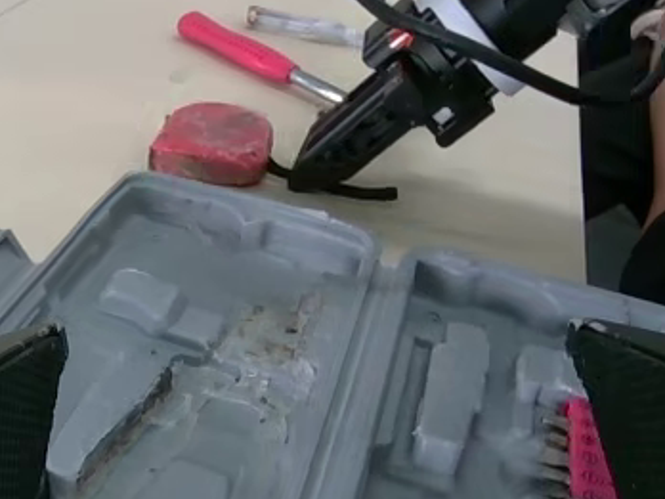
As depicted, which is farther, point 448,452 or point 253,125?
point 253,125

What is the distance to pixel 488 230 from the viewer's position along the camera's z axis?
0.369 metres

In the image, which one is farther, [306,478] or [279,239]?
[279,239]

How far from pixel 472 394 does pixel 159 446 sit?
0.109 meters

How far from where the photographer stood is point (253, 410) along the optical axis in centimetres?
25.6

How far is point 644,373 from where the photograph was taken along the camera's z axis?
89 millimetres

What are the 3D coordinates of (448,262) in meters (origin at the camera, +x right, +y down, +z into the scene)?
(0.045, 0.006, 0.312)

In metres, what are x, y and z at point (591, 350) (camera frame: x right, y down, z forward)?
(0.034, 0.014, 0.102)

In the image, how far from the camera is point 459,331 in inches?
11.36

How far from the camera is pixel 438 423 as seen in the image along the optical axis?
0.250 meters

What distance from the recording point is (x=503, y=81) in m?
0.330

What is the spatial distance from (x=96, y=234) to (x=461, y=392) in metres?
0.156

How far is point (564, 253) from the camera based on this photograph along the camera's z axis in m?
0.362

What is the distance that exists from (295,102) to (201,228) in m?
0.156

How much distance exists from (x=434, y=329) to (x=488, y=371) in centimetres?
2.6

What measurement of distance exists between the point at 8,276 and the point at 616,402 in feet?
0.750

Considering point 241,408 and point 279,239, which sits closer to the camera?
point 241,408

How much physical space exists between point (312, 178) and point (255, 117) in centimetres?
4.8

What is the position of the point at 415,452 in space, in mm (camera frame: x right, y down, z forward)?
(26, 66, 243)

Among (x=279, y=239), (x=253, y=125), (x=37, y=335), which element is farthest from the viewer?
(x=253, y=125)

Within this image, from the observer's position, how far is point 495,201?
391mm

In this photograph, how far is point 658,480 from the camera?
8.4 centimetres

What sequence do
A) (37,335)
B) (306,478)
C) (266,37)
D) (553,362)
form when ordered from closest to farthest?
1. (37,335)
2. (306,478)
3. (553,362)
4. (266,37)
